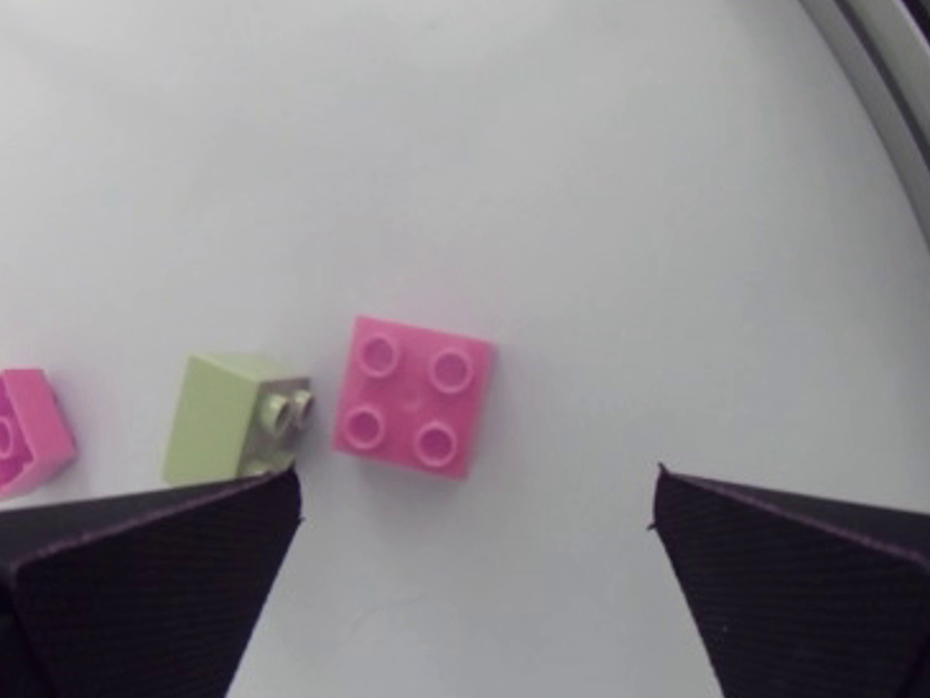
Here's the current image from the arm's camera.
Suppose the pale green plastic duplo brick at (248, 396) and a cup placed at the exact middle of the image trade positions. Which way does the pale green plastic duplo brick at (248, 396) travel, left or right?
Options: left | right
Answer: right
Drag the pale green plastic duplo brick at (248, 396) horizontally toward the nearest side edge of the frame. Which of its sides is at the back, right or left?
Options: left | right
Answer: right
